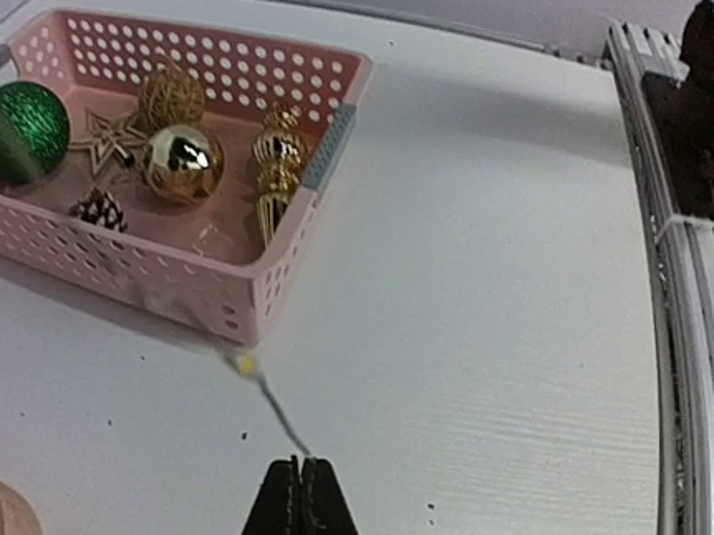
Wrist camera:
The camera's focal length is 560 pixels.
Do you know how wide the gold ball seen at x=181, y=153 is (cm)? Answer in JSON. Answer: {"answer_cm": 5.5}
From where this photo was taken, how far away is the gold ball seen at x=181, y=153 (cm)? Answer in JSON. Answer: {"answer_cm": 36.8}
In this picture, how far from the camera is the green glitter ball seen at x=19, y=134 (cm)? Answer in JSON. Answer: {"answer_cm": 36.6}
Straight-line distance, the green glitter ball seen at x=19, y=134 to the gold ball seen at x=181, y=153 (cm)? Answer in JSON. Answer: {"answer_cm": 12.3}
